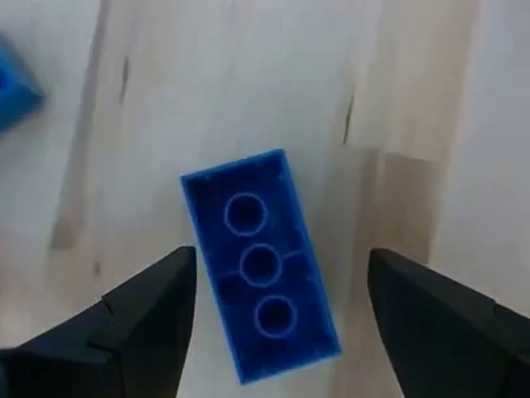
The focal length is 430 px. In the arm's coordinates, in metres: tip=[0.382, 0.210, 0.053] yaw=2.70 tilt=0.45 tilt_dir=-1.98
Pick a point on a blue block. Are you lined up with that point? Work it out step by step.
Blue block: at (242, 199)
Going straight down, the gripper lands at: (279, 258)
Offset right in the image ≈ -0.011 m
Offset up in the image ≈ 0.018 m
Image right, in the arm's axes = (cos(yaw), sin(yaw)) = (cos(2.70), sin(2.70)) = (-0.904, 0.427)
Image up, in the arm's axes = (-sin(yaw), cos(yaw)) = (-0.427, -0.904)
Move = offset right × image right + offset up × image up = -0.011 × (-0.904, 0.427) + 0.018 × (-0.427, -0.904) = (0.002, -0.021) m
Target = tip + move = (0.382, 0.210) + (0.002, -0.021) = (0.384, 0.189) m
Length of the move = √(0.002² + (-0.021)²) = 0.021 m
Lined up (within 0.02 m)? 0.021 ≥ 0.02, so no
